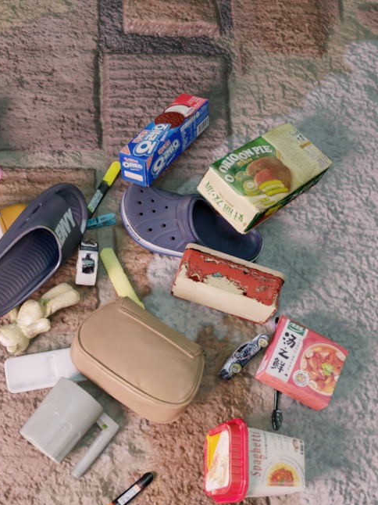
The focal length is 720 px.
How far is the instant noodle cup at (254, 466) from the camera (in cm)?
105.5
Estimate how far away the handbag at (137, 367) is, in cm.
110.0
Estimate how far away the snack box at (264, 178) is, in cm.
120.5
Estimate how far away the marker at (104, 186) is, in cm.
124.3
